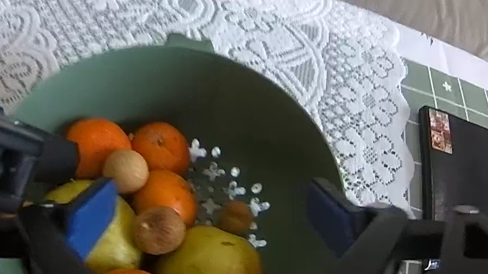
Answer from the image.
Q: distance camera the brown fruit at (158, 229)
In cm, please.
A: 20.1 centimeters
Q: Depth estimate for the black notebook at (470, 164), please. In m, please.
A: 0.329 meters
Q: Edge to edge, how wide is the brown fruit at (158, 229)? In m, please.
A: 0.028 meters
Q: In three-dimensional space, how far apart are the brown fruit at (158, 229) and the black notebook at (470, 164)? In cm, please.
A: 31.1 centimeters
